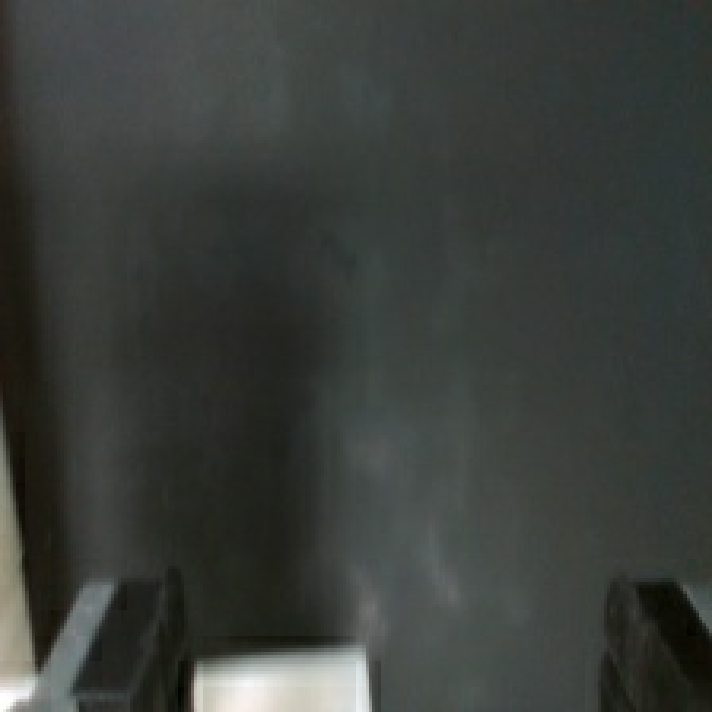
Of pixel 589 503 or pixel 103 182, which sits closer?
pixel 103 182

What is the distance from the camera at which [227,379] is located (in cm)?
17.0

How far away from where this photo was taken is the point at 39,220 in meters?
0.154

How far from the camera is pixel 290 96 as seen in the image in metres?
0.156

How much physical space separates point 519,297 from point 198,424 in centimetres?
11.4

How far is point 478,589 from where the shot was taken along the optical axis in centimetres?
19.7

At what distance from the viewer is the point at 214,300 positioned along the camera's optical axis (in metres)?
0.164

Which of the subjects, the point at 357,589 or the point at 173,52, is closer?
the point at 173,52

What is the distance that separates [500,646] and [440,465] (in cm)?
5.5

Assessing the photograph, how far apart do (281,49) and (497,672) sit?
0.519 ft

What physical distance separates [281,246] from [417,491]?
0.234ft

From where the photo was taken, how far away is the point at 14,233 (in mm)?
153

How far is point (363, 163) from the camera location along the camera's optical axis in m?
0.162

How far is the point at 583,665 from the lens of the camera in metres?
0.211

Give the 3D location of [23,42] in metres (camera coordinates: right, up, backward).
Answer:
(-0.097, 0.050, -0.144)

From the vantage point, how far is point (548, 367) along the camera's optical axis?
183 mm

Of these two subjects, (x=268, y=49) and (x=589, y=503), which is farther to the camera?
(x=589, y=503)

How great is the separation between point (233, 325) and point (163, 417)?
30 mm

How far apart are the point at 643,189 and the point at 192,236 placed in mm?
152

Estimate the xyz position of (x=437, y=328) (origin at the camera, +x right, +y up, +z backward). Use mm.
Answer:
(27, 4, -175)

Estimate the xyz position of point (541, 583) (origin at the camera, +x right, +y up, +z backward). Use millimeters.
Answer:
(72, -52, -200)
